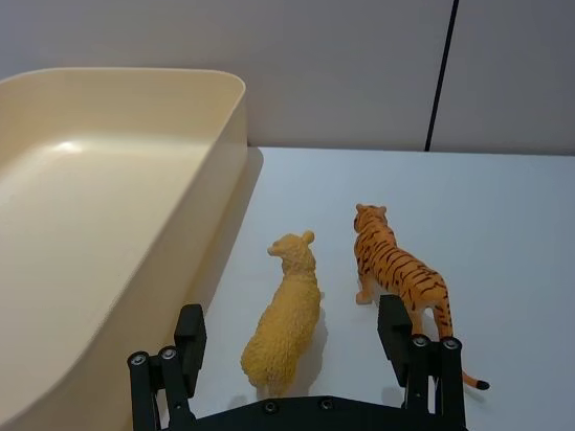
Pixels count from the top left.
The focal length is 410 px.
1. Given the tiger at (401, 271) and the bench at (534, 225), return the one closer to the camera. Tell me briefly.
Looks like the tiger.
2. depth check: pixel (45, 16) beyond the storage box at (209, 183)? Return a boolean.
true
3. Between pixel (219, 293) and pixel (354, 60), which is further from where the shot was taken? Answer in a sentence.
Pixel (354, 60) is farther.
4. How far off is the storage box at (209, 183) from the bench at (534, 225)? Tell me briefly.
About 10.0 inches apart.
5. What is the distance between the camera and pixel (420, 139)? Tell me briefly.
Close to 16.1 inches.
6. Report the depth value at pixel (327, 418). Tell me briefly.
Estimated at 4.3 inches.
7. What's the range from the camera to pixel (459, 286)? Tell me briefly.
Close to 11.4 inches.
